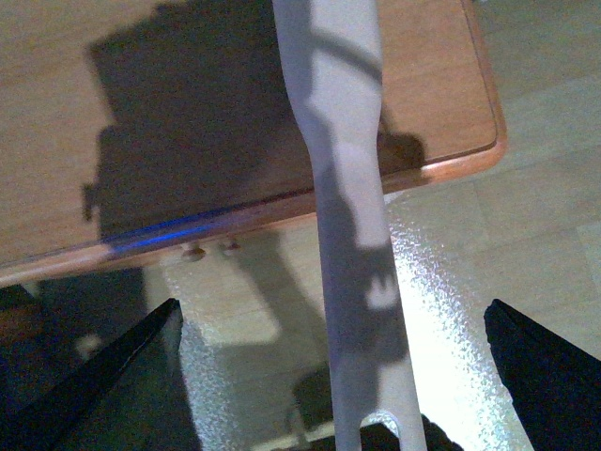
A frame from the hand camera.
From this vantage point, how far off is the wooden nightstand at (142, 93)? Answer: The camera is 20.3 cm from the wooden nightstand at (142, 93).
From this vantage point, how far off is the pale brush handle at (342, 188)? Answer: The camera is 13.1 cm from the pale brush handle at (342, 188).
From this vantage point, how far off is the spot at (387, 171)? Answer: The camera is 18.8 cm from the spot at (387, 171).
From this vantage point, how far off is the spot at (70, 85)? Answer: The camera is 20.8 cm from the spot at (70, 85).
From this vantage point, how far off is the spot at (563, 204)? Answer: The camera is 63.5 cm from the spot at (563, 204).
